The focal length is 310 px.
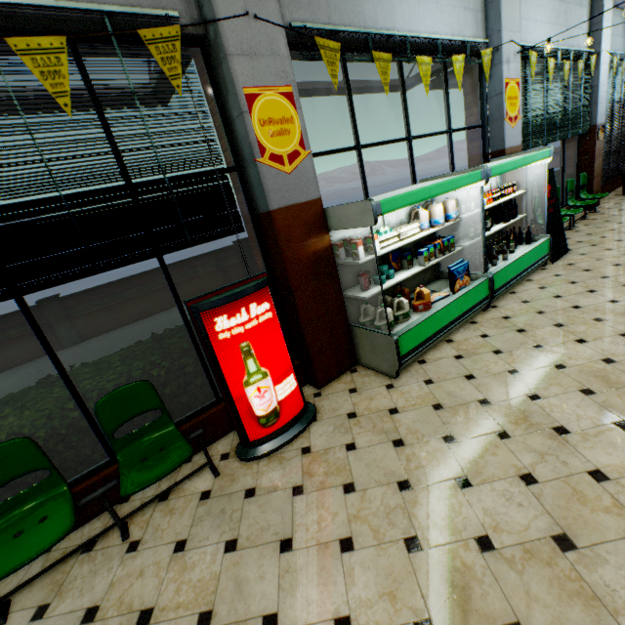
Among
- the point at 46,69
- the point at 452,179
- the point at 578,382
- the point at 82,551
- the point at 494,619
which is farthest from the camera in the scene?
the point at 452,179

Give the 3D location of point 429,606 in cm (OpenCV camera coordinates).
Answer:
(65, 165, 175)

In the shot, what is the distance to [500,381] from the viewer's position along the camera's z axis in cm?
331

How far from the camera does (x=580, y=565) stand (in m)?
1.76

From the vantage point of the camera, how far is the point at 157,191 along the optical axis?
8.95 ft

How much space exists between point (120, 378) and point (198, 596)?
1.96m

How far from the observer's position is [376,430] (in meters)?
3.09

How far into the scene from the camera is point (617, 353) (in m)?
3.28

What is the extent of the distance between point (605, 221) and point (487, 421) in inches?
320

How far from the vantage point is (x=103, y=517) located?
2910mm

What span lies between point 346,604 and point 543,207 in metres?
6.81

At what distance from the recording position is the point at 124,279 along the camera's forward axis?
32.7 ft

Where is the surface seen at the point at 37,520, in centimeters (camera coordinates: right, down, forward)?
(-208, 157, 237)

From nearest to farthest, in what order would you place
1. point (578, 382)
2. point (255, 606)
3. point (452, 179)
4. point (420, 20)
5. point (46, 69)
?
point (255, 606), point (46, 69), point (578, 382), point (452, 179), point (420, 20)

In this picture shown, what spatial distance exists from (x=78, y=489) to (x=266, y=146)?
3648 mm

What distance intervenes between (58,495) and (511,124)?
8209 millimetres

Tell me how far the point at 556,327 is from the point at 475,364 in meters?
1.30

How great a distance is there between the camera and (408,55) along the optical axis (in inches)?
166

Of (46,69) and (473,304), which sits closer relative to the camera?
(46,69)

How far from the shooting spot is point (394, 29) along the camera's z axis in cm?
416

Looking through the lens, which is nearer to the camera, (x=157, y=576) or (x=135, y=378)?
(x=157, y=576)

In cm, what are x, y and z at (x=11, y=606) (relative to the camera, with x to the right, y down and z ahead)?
(-225, 220, 233)

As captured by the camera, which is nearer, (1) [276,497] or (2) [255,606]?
(2) [255,606]
